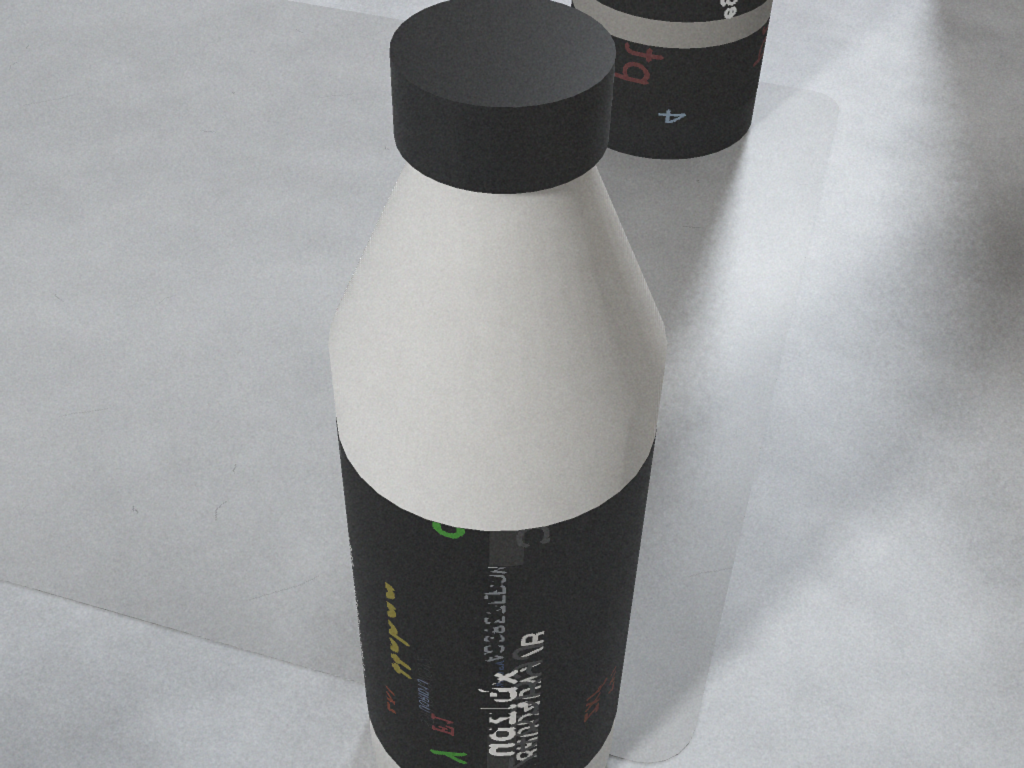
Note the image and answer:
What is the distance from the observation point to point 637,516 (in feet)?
0.703

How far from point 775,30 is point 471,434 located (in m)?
0.385

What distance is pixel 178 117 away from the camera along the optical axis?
46.0 cm

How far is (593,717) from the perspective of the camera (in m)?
0.246

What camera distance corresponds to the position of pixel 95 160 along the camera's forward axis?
1.439 ft

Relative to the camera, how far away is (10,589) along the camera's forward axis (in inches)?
12.06

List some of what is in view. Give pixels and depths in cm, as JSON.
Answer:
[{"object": "bottle", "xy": [496, 399], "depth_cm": 17.9}]

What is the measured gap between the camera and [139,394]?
355 millimetres

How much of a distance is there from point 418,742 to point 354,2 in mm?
367

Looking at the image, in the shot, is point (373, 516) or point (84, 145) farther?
point (84, 145)

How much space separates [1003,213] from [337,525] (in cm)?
25.4

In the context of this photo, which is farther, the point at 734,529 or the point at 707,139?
the point at 707,139

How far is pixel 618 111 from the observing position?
438 mm

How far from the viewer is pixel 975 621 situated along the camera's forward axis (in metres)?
0.305

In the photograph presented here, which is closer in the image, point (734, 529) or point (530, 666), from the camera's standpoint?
point (530, 666)

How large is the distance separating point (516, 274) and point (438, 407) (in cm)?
2.3

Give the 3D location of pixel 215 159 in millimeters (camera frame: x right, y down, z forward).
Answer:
(-104, -78, 441)

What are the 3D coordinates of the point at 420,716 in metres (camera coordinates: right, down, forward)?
(-0.017, 0.063, 0.237)
